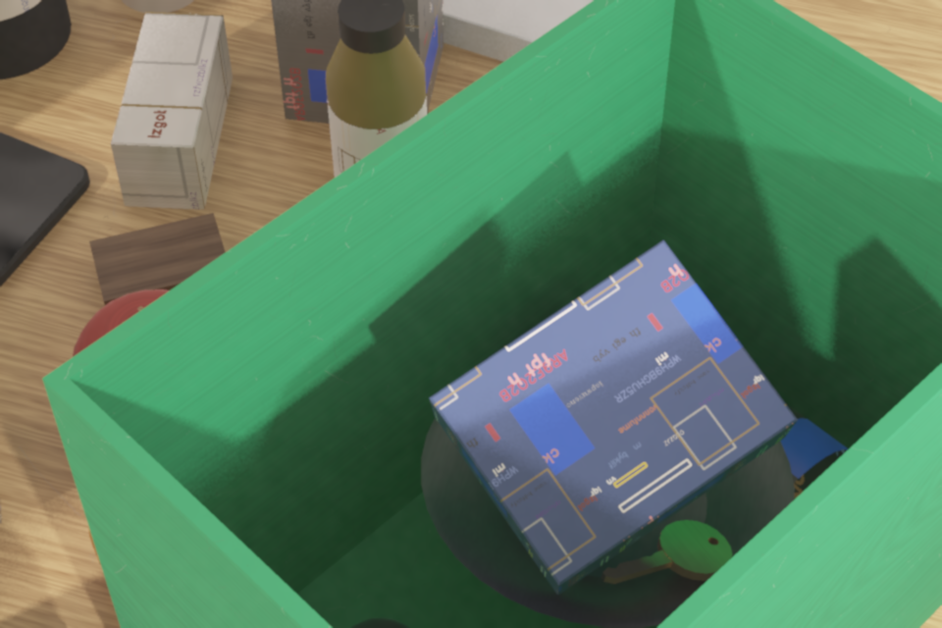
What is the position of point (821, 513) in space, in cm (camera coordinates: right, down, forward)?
(10.5, 6.0, 54.3)

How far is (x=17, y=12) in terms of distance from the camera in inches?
37.04

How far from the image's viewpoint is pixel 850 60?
65.5cm

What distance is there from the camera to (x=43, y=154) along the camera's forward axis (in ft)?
3.026

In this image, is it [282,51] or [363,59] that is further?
[282,51]

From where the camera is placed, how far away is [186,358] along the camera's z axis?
0.606m

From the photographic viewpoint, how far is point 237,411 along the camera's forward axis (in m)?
0.648

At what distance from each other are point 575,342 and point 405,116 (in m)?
0.239

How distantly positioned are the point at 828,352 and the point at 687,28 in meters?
0.154

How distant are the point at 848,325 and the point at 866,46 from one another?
0.940 feet

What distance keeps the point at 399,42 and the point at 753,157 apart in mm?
179

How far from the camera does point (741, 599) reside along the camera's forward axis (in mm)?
532

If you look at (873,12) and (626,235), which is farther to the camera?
(873,12)

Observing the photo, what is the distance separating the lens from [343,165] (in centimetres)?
86.3

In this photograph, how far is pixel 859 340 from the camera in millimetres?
745

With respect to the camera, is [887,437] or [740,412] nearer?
[887,437]

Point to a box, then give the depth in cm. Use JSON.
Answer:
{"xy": [173, 111], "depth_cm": 88.8}

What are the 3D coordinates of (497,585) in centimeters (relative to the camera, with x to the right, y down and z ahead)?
(1.0, 9.6, 63.9)
